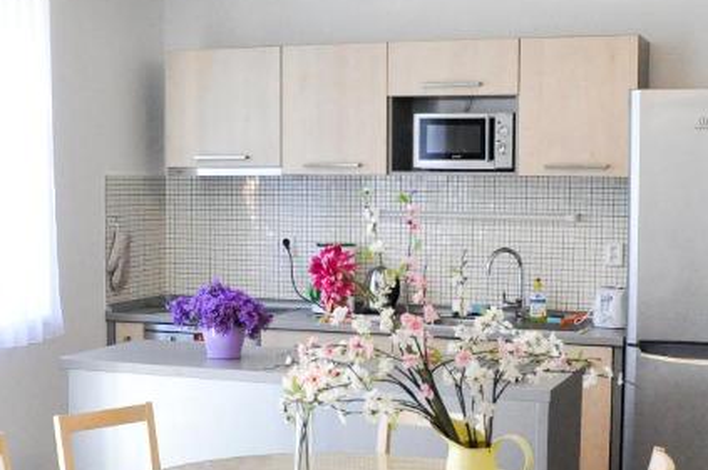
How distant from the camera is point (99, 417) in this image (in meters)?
3.52

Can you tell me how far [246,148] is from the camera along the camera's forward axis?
634cm

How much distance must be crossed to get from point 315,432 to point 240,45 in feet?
9.41

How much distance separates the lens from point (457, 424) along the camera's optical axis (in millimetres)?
2688

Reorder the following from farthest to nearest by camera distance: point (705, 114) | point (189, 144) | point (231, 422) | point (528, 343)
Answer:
point (189, 144)
point (705, 114)
point (231, 422)
point (528, 343)

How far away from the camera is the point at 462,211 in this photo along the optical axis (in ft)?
20.9

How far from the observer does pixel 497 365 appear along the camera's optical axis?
2575mm

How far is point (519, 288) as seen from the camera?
6.29 meters

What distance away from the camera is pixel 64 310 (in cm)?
600

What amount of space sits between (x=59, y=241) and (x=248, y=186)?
114cm

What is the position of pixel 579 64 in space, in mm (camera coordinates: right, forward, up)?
(972, 5762, 734)

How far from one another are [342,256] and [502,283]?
2.68m

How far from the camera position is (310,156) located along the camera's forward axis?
6.24 metres

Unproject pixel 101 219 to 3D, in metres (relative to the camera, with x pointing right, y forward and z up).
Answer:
(-1.23, 6.31, 0.07)

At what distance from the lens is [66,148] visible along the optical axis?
19.7ft

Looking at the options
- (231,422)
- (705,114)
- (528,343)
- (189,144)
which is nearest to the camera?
(528,343)

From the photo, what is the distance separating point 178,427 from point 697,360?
7.16 ft

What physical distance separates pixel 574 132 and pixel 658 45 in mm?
614

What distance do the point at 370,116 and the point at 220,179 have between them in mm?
1025

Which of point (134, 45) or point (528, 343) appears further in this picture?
point (134, 45)

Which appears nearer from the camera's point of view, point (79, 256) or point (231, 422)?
point (231, 422)

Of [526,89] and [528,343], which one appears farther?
[526,89]

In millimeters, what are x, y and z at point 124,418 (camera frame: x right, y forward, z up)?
(-637, 3589, -511)
